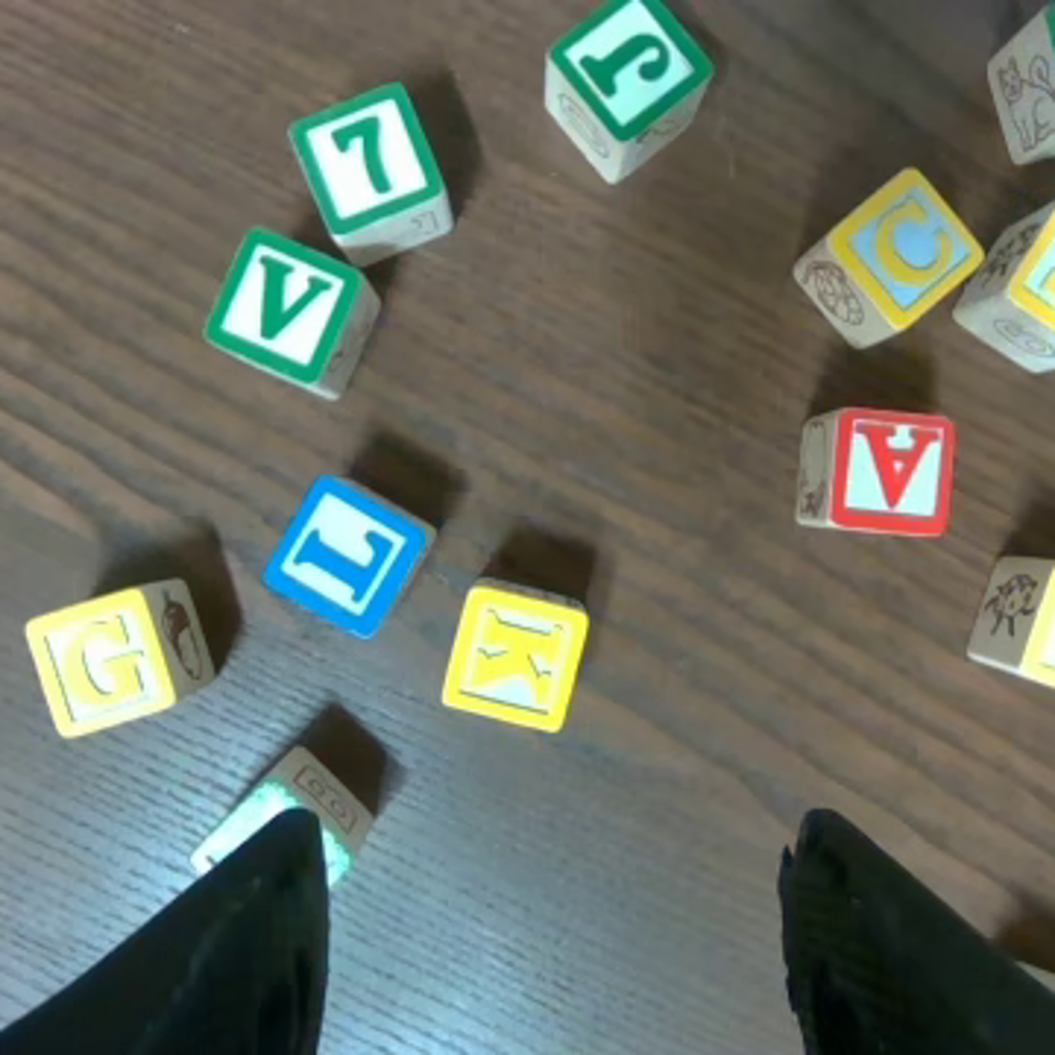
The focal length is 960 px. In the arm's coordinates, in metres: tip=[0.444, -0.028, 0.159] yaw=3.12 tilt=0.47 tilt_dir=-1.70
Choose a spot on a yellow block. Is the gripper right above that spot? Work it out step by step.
Yellow block: at (520, 643)
Going straight down, the gripper lands at: (515, 673)
Error right in the picture ≈ 0.001 m
Error up in the picture ≈ 0.007 m
Picture right, in the arm's axes = (cos(yaw), sin(yaw)) = (cos(3.12), sin(3.12)) = (-1.000, 0.022)
Picture up, in the arm's axes = (-sin(yaw), cos(yaw)) = (-0.022, -1.000)
Move = error right * picture right + error up * picture up = 0.001 * (-1.000, 0.022) + 0.007 * (-0.022, -1.000) = (-0.001, -0.007) m
Goal = tip + move = (0.444, -0.028) + (-0.001, -0.007) = (0.443, -0.035) m
Distance to move = sqrt((-0.001)^2 + (-0.007)^2) = 0.007 m
Lined up (within 0.02 m)? 0.007 < 0.02, so yes
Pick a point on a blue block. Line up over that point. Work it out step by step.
Blue block: at (350, 552)
Going straight down, the gripper lands at: (515, 673)
Error right in the picture ≈ -0.040 m
Error up in the picture ≈ 0.029 m
Picture right, in the arm's axes = (cos(yaw), sin(yaw)) = (cos(3.12), sin(3.12)) = (-1.000, 0.022)
Picture up, in the arm's axes = (-sin(yaw), cos(yaw)) = (-0.022, -1.000)
Move = error right * picture right + error up * picture up = -0.040 * (-1.000, 0.022) + 0.029 * (-0.022, -1.000) = (0.039, -0.030) m
Goal = tip + move = (0.444, -0.028) + (0.039, -0.030) = (0.483, -0.058) m
Distance to move = sqrt(0.039^2 + (-0.030)^2) = 0.049 m
Lined up before moving (within 0.02 m)? 0.049 >= 0.02, so no
